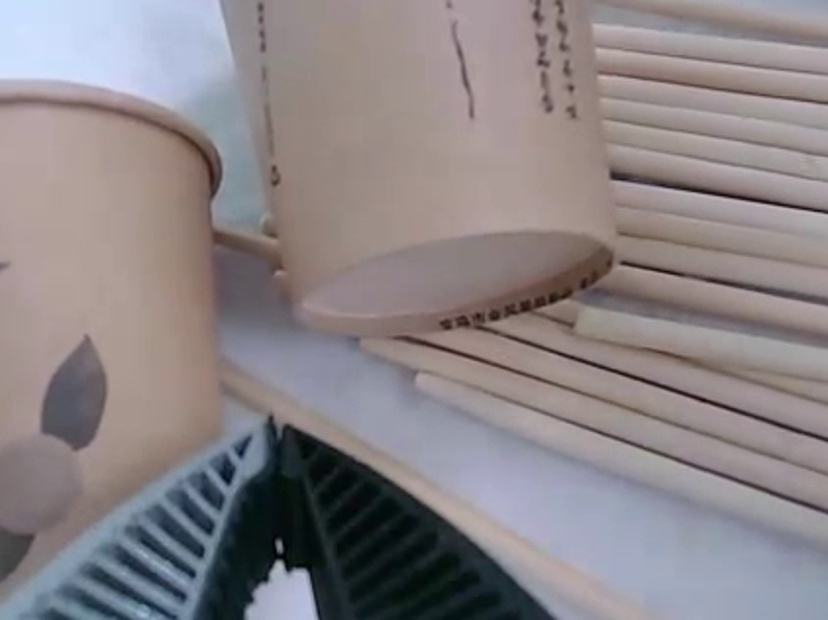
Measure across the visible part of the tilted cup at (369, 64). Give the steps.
Actual size ≈ 5.2 cm
Edge pixels: (241, 76), (590, 44)
Size in pixels = √((590 − 241)² + (76 − 44)²) = 350 px
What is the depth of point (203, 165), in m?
0.156
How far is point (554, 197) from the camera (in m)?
0.119
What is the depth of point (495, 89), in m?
0.119
